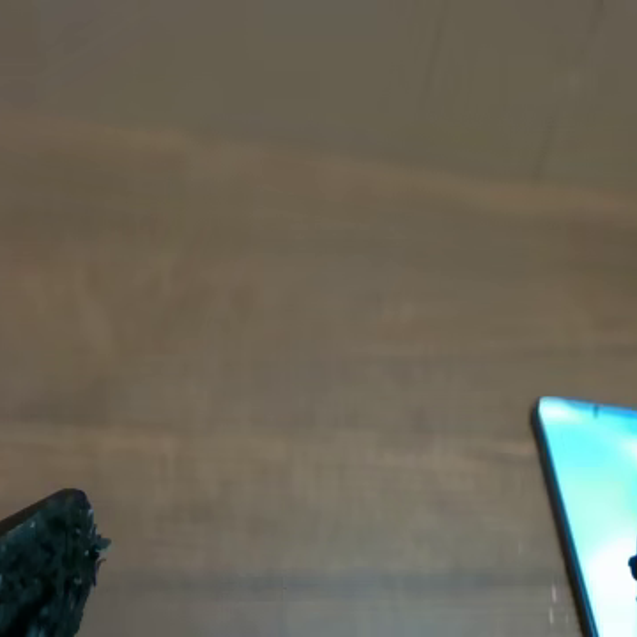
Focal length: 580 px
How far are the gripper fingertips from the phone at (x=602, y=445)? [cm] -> About 25.2 centimetres.
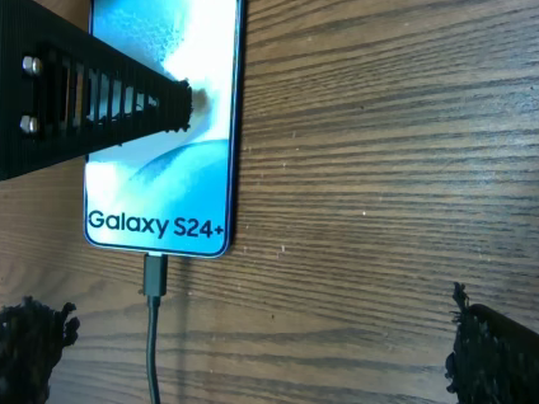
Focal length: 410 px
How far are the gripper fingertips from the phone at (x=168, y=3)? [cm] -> About 17.6 centimetres.
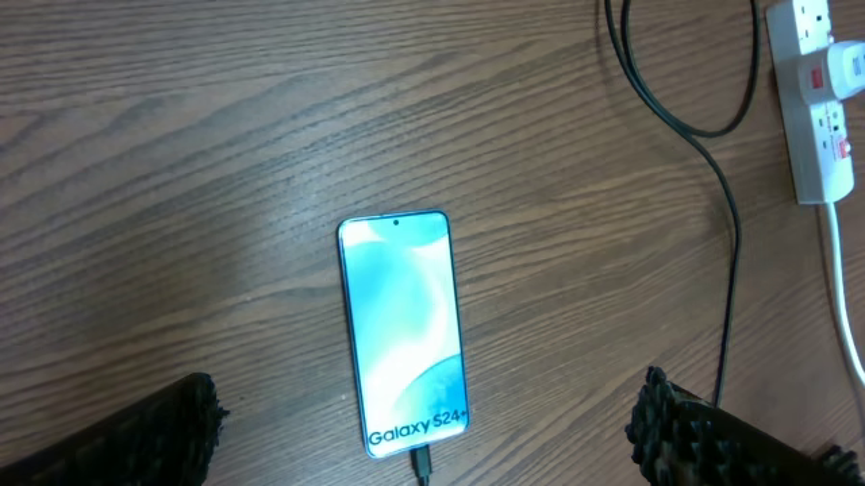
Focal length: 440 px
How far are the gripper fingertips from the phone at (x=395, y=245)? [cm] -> About 19.5 centimetres.
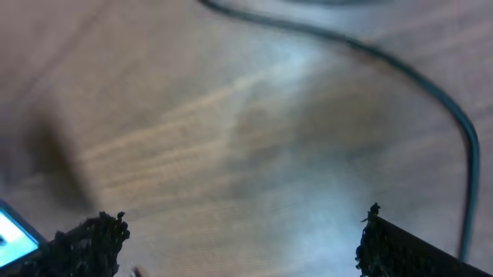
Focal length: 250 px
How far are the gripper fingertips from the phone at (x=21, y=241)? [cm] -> About 22.1 centimetres.
